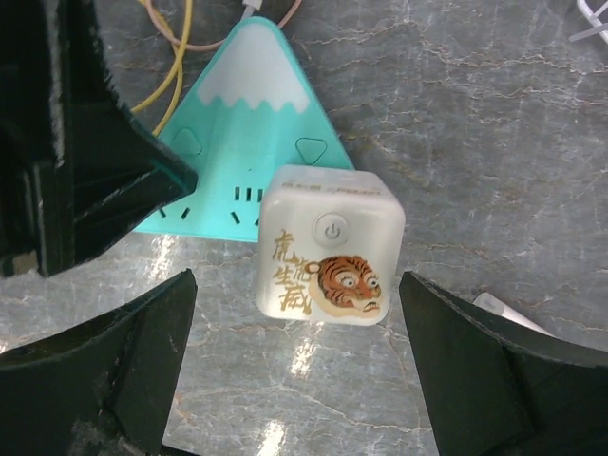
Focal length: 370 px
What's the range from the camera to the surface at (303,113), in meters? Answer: Roughly 0.190 m from the viewpoint.
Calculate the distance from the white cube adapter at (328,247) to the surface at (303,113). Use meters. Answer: About 0.078 m.
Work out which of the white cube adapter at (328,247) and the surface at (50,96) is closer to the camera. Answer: The surface at (50,96) is nearer the lens.
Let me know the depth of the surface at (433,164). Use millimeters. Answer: It's 236 mm away.
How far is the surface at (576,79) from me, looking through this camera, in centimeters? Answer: Estimated at 22.7 cm.
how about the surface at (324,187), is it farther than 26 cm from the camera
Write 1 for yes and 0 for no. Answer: 0
